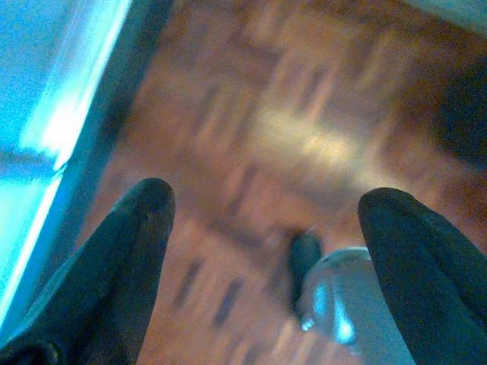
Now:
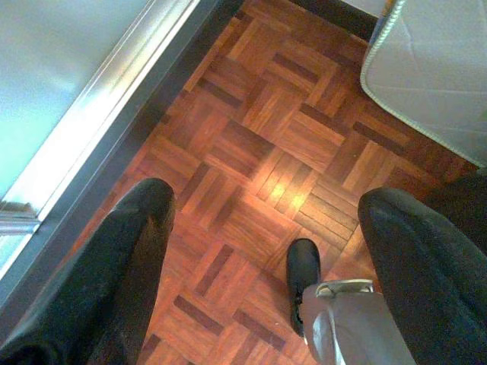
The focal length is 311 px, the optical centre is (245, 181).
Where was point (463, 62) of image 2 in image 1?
out of view
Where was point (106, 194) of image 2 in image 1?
[121, 145]
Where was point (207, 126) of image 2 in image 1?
[206, 52]
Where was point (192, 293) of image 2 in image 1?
[230, 222]
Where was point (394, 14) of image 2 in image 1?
out of view
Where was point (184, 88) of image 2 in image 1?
[172, 16]
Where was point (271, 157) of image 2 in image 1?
[280, 70]
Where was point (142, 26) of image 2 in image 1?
out of view
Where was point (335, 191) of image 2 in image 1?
[353, 91]
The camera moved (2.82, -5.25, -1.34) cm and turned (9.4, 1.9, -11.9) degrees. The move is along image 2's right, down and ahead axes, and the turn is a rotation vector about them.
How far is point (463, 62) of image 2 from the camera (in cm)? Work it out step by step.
In image 1: out of view, so can't triangulate
Depth ≈ 43.7 cm
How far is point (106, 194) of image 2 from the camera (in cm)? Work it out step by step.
In image 1: (121, 145)
Lens distortion: small
Corrected for the turn = (121, 145) rotated by (-9.4, -1.9, 11.9) degrees = (115, 170)
Parallax in y = 170 - 194 = -24 px
Pixels from centre = 170 - 181 = -11 px
Depth = (focal length × move down - pixels from centre × move ahead) / parallax = (311 × (-5.25) - (-11) × (-1.34)) / (-24) = (-1632.75 - 14.74) / (-24) = -1647.49 / (-24) = 68.6 cm
